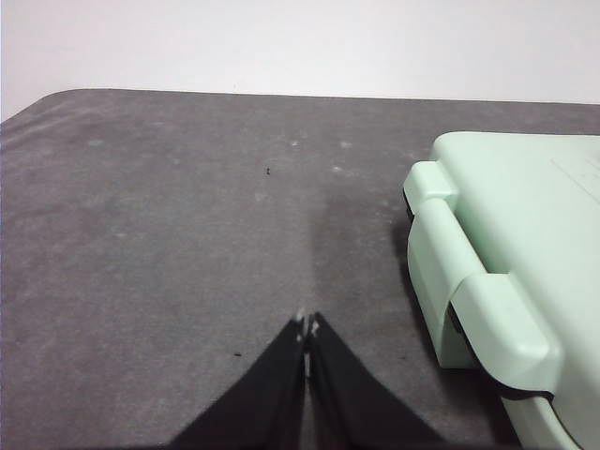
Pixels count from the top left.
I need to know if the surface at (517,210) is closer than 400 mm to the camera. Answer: Yep.
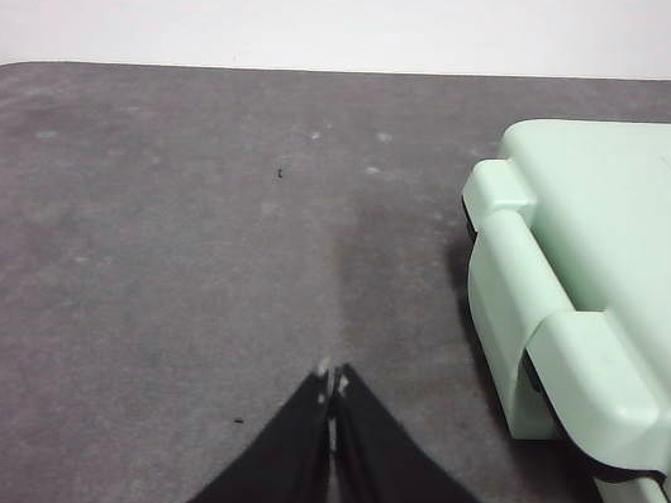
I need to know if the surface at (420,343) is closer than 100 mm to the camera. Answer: Nope.
